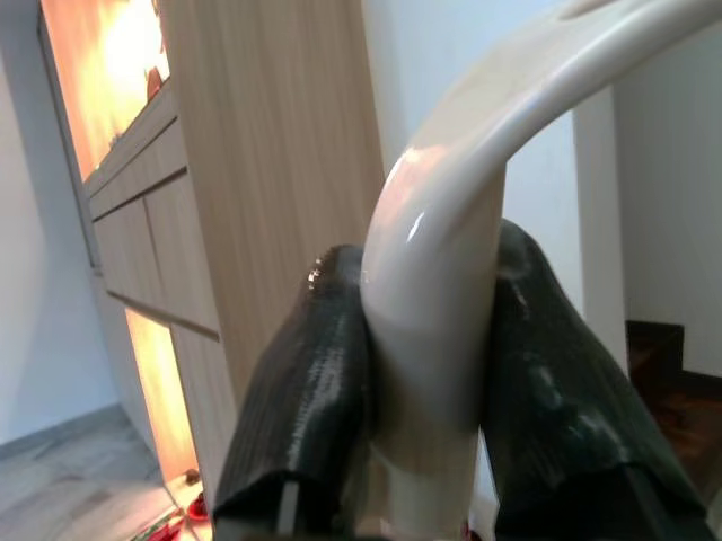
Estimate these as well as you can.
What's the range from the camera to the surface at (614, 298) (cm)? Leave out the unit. 80.5
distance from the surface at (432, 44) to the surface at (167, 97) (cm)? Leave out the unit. 49.2
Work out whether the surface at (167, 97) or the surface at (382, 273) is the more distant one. surface at (167, 97)
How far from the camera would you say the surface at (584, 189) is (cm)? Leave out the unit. 73.3
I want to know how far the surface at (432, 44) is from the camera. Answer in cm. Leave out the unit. 85.3
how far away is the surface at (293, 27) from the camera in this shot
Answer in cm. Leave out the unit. 90.6
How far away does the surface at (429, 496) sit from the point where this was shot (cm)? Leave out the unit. 8.5
